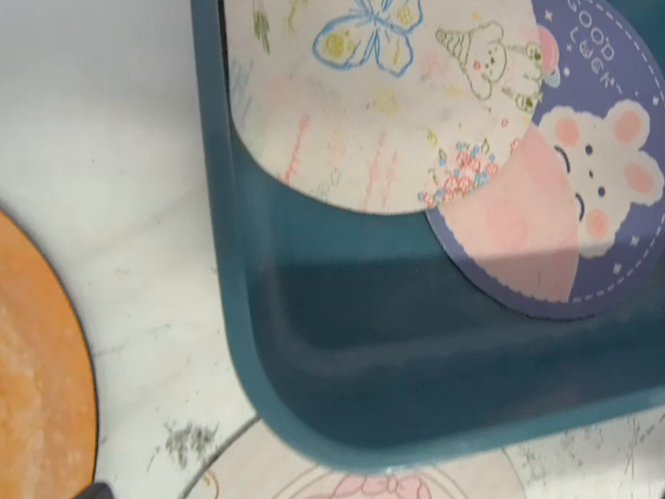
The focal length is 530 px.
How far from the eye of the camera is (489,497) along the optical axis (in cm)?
25.8

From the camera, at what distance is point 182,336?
23.4 centimetres

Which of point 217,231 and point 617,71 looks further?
point 617,71

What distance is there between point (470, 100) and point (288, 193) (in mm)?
98

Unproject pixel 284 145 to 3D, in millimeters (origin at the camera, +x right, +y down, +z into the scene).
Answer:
(-19, -42, 228)

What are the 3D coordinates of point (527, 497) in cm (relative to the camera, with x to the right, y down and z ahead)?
(9.8, 11.5, 26.4)

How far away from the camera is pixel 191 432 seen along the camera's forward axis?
23.3 centimetres

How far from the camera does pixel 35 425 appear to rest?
0.215 metres

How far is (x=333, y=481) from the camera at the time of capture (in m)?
0.243

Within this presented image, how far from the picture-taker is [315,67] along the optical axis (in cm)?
22.7

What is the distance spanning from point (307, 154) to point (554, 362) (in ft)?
0.481

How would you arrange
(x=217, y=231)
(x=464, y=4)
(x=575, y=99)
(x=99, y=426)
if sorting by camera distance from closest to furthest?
(x=217, y=231), (x=99, y=426), (x=464, y=4), (x=575, y=99)

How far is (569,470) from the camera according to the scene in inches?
10.61

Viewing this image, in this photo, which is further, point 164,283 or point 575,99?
point 575,99

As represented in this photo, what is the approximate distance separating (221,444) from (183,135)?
4.85 inches

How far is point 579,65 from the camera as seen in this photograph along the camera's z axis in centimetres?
27.4

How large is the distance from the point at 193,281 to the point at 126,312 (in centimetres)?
2.7

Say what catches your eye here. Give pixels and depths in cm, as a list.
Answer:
- cream butterfly coaster [364, 17]: 23.0 cm
- navy bunny coaster [601, 156]: 27.3 cm
